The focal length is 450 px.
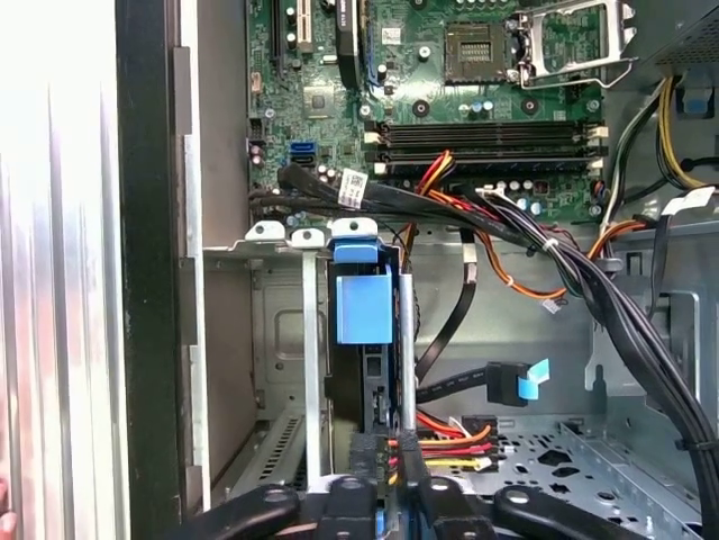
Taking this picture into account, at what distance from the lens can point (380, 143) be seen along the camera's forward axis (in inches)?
11.61

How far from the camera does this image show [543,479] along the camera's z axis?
9.84 inches

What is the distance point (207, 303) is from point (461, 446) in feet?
0.47

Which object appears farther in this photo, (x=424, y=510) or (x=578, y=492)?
(x=578, y=492)

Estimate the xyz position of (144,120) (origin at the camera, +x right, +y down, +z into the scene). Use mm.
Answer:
(-74, -54, 155)

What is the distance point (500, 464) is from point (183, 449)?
0.636 ft

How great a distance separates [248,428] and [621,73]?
13.15 inches

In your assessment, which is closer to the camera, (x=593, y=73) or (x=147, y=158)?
(x=147, y=158)

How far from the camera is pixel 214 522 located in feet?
0.30

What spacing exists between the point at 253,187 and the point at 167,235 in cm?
15.6

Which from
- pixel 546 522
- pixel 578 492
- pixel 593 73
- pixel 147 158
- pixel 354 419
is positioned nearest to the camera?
pixel 546 522

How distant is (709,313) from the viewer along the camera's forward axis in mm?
213

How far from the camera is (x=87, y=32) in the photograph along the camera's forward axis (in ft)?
1.07

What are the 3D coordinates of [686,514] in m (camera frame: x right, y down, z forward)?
(0.149, 0.108, 0.199)

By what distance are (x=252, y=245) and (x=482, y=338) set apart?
20.5cm

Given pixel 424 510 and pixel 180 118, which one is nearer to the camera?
pixel 424 510

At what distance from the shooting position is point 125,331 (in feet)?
0.51

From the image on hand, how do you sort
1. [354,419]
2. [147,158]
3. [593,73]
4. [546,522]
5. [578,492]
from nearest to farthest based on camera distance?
[546,522] → [147,158] → [354,419] → [578,492] → [593,73]

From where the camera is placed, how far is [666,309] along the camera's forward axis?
30.7 centimetres

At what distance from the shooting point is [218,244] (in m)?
0.25

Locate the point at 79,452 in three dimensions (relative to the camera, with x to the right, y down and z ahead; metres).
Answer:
(-0.212, 0.136, 0.337)

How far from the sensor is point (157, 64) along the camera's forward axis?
0.15 m

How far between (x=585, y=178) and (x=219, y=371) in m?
0.27
